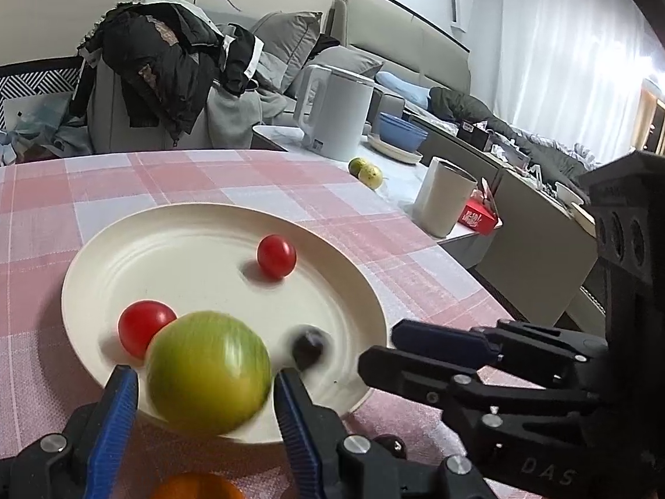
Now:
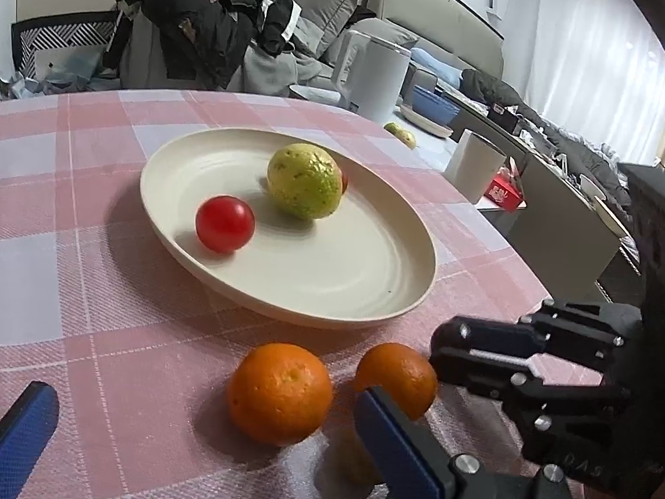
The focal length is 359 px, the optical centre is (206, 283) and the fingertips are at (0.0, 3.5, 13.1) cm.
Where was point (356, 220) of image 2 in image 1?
[303, 295]
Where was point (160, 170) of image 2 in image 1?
[87, 268]
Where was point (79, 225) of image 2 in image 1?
[12, 331]
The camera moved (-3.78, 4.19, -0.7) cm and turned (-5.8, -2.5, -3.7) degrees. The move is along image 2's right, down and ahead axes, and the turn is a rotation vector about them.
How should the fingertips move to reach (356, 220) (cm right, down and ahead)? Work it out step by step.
Match in image 1: (303, 295)
Lens distortion: too large to triangulate
Estimated depth ~ 28.4 cm
Right of the camera ~ 12.8 cm
Down from the camera ~ -5.4 cm
From the fingertips = (right, down, depth) - fingertips = (12.8, -5.4, 28.4) - (0.0, 3.5, 13.1) = (12.8, -8.9, 15.3) cm
Between the fingers? no
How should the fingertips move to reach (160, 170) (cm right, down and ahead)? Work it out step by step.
Match in image 1: (87, 268)
Lens distortion: small
Without the rotation = (87, 268) rotated by (5.8, 2.5, 3.7) degrees = (105, 225)
Disparity in x = 105 - 160 = -55 px
Pixels from centre = 105 - 206 = -101 px
Depth = (focal length * move right - pixels from centre * move ahead) / disparity = (359 * (-3.78) - (-101) * (-0.7)) / (-55) = (-1357.02 - 70.7) / (-55) = -1427.72 / (-55) = 26.0 cm
Right of the camera ~ -3.4 cm
Down from the camera ~ -8.6 cm
From the fingertips = (right, down, depth) - fingertips = (-3.4, -8.6, 26.0) - (0.0, 3.5, 13.1) = (-3.4, -12.1, 12.9) cm
Between the fingers? no
